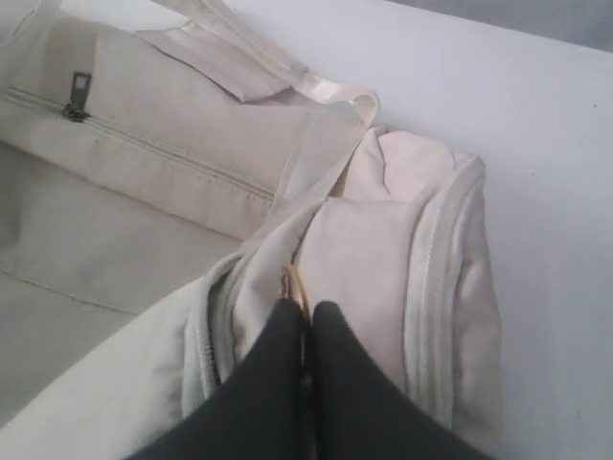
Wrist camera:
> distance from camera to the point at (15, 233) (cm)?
about 28.2 cm
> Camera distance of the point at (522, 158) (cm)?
about 37.4 cm
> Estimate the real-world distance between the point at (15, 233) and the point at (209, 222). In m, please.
about 0.112 m
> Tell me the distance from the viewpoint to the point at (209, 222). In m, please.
about 0.298 m
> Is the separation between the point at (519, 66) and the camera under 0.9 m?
yes
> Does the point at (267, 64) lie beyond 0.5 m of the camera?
no
